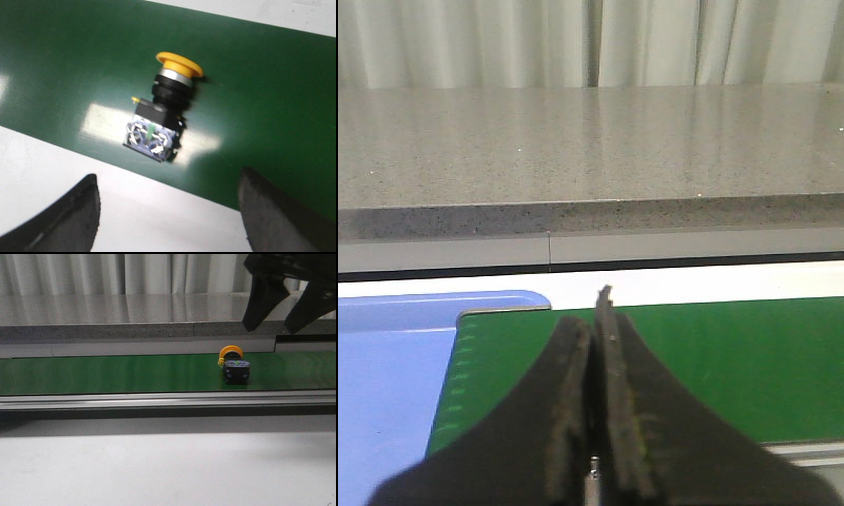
* **sensor-to-belt at (x=62, y=62) distance:** 25 cm.
* **sensor-to-point at (x=244, y=135) distance:** 21 cm.
* **the button at (x=160, y=118) depth from viewpoint:** 20 cm.
* **depth reading for the point at (x=225, y=164):** 21 cm.
* **depth to the point at (x=15, y=172):** 31 cm.
* **the point at (x=140, y=162) z distance from camera:** 22 cm.
